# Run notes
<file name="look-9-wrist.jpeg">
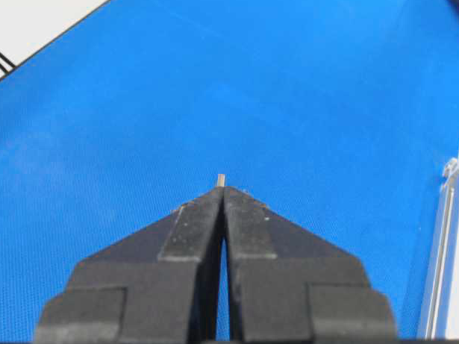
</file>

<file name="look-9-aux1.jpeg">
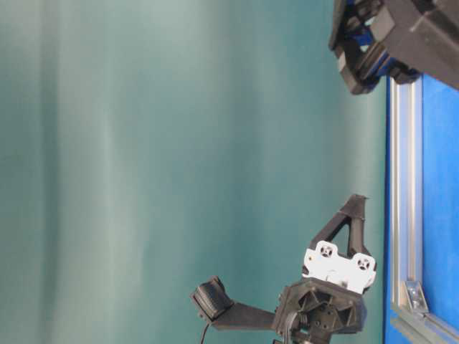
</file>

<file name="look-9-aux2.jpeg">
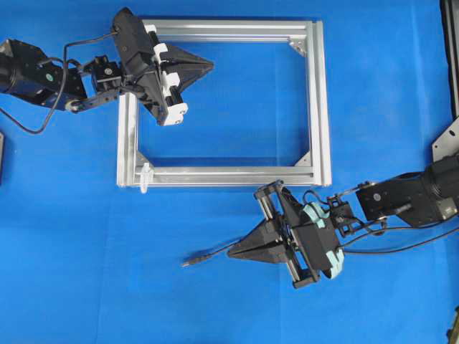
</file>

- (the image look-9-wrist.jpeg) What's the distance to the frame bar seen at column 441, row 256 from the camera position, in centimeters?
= 27.7
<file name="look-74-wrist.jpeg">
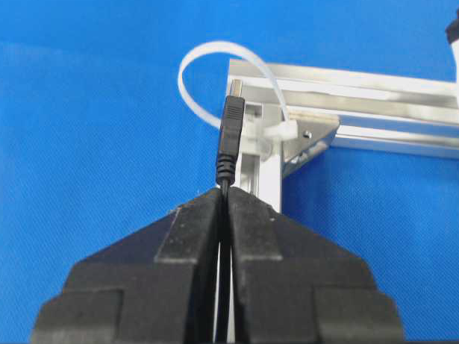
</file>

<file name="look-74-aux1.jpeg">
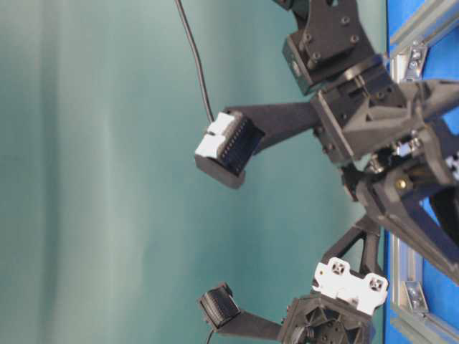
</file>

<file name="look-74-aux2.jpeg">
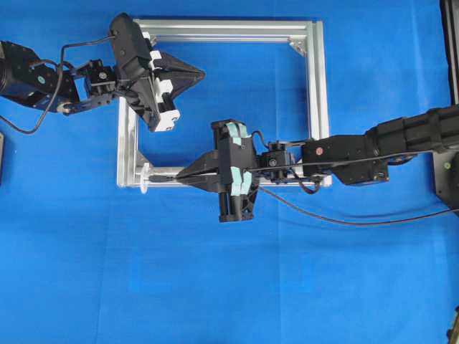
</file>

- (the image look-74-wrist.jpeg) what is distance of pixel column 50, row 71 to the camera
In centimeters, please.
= 27.6
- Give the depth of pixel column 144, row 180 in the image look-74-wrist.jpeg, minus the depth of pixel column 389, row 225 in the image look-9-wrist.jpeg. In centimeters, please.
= -5.1
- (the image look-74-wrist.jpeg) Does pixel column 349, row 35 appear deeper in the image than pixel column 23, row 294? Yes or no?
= Yes
